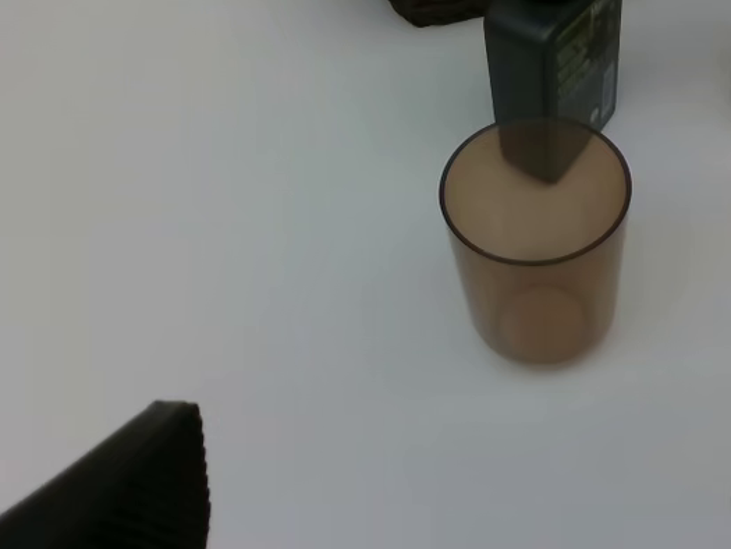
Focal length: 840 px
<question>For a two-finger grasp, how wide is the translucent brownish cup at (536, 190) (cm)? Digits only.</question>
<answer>6.4</answer>
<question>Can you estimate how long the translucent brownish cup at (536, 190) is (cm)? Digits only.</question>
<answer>10.4</answer>
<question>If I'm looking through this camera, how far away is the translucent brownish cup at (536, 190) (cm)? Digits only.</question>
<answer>36.7</answer>
